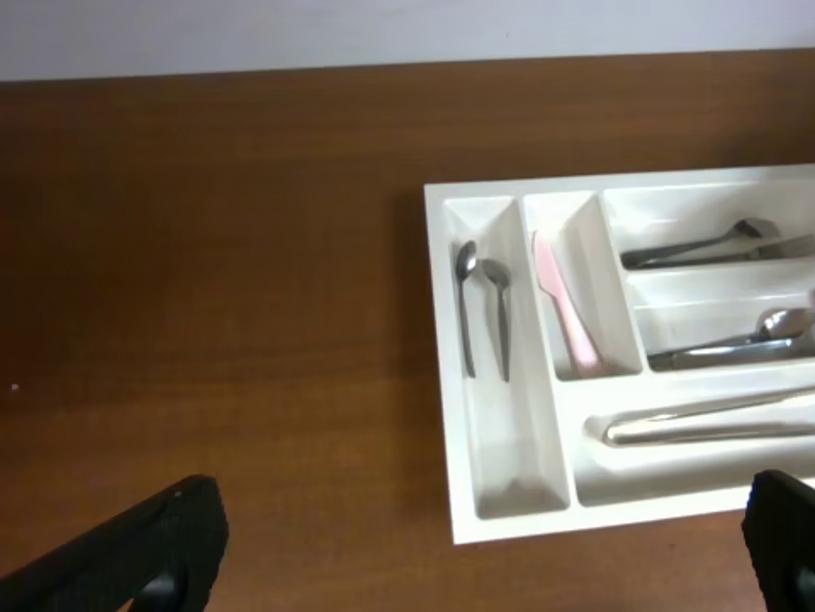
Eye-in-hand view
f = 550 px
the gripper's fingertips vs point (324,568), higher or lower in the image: Higher.
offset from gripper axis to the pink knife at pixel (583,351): 3.4 in right, then 7.5 in down.
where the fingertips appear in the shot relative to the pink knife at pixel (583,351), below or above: Below.
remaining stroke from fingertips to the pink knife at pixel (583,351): 14.8 in.
